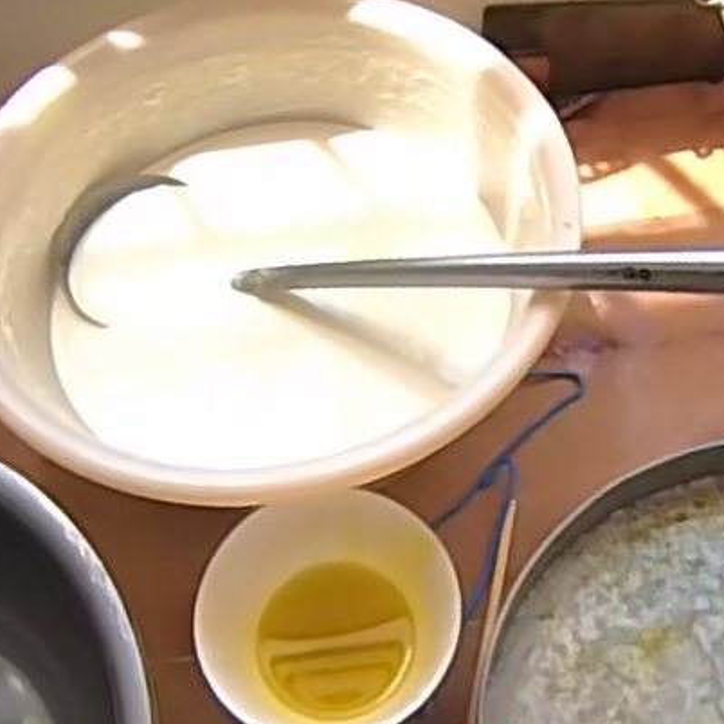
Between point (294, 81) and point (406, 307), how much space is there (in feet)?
0.592

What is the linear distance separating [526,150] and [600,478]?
0.198 metres

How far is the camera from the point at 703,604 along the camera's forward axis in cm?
57.8

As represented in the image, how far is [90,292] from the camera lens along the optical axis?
678 mm

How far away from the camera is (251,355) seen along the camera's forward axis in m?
0.662

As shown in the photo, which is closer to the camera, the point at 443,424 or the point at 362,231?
the point at 443,424

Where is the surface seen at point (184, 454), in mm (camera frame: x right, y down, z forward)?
(-104, 54, 629)

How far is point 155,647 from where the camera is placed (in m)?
0.610

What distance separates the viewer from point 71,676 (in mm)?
548

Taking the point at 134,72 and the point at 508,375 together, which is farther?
the point at 134,72

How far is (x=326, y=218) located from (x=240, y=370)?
4.81 inches

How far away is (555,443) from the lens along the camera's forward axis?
645mm

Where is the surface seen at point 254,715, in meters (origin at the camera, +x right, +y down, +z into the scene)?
(-0.051, 0.167, 0.509)

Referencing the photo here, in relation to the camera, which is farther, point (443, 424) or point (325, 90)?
point (325, 90)

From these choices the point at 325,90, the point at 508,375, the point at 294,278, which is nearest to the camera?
the point at 508,375

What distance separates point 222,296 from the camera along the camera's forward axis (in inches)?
26.78

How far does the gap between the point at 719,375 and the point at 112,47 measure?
0.433 m

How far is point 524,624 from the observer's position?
1.917ft

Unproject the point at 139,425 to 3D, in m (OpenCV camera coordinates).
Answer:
(-0.131, 0.037, 0.632)

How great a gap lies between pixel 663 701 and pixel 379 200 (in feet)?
1.160

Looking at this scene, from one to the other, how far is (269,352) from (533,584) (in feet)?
0.698

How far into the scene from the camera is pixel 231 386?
65.3 cm

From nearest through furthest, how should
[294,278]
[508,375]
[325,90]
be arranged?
[508,375]
[294,278]
[325,90]
